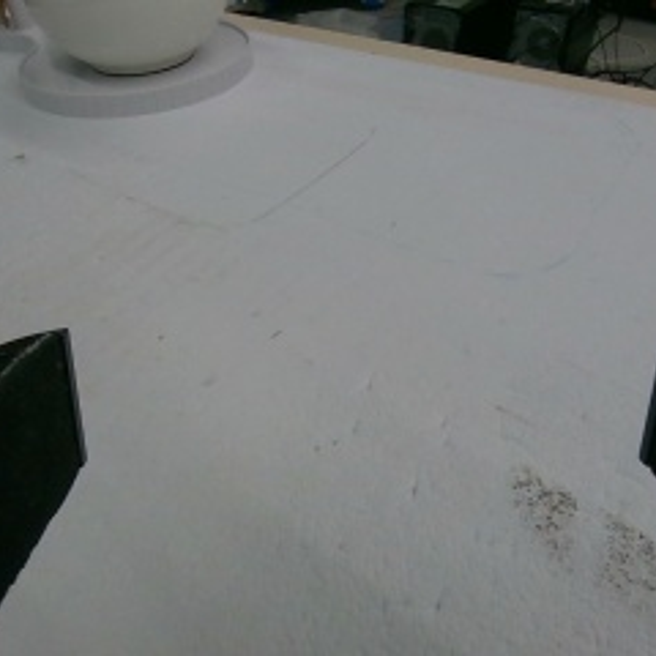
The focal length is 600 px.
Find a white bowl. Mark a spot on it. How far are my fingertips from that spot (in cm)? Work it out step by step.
Where the fingertips would meet: pixel (344, 361), depth ≈ 11.2 cm
White bowl: pixel (129, 36), depth ≈ 36.2 cm
Forward = object depth - fingertip depth = 36.2 - 11.2 = 25.0 cm
Right of the fingertips ≈ -11.1 cm
Down from the fingertips ≈ -18.4 cm
Straight-line distance = sqrt(forward^2 + right^2 + down^2) = sqrt(25.0^2 + (-11.1)^2 + (-18.4)^2) = 33.0 cm
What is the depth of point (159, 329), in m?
0.232
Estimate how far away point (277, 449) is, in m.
0.188
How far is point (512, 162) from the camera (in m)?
0.312
